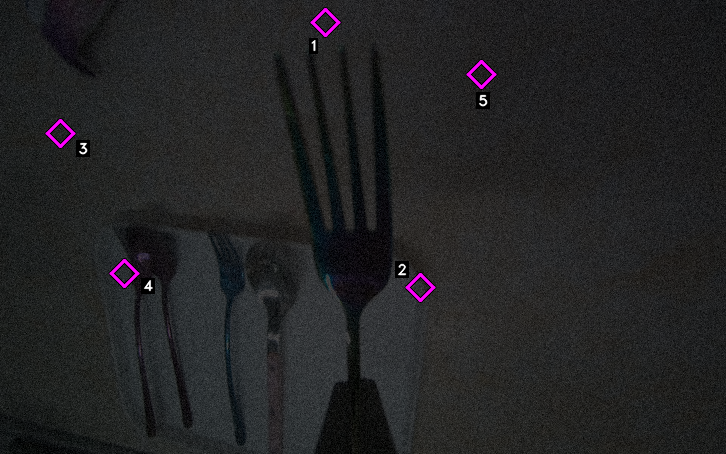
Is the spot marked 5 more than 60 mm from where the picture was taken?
yes

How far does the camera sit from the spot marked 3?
232 mm from the camera.

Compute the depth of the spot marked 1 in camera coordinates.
Maybe 169 mm.

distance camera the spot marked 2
Its depth is about 186 mm.

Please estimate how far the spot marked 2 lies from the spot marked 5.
They're about 135 mm apart.

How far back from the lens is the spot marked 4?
The camera is 250 mm from the spot marked 4.

